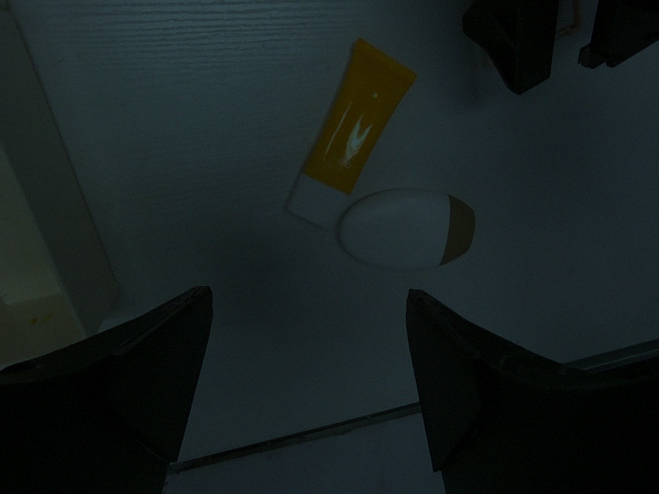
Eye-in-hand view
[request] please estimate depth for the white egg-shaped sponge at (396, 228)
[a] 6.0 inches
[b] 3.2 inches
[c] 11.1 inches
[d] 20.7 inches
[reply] [c]
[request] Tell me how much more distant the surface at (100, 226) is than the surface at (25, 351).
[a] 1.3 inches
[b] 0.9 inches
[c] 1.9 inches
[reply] [c]
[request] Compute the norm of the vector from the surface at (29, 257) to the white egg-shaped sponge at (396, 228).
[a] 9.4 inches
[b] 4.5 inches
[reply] [a]
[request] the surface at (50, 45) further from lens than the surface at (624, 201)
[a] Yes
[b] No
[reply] [b]
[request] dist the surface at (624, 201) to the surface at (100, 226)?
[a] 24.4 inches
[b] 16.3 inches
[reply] [b]
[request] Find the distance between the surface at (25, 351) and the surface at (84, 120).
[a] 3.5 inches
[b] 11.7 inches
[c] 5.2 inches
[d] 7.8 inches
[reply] [c]
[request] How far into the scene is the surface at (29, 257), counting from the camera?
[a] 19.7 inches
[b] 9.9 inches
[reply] [b]
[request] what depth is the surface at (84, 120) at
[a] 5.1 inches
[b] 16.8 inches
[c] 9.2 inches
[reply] [c]
